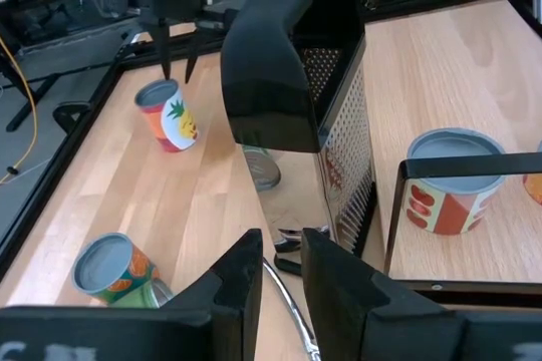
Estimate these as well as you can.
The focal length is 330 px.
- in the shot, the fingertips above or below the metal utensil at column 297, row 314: above
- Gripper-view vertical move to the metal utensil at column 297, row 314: down
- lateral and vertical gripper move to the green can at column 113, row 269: 14.3 cm to the left and 12.9 cm down
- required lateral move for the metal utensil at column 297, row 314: right
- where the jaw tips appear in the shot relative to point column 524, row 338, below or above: above
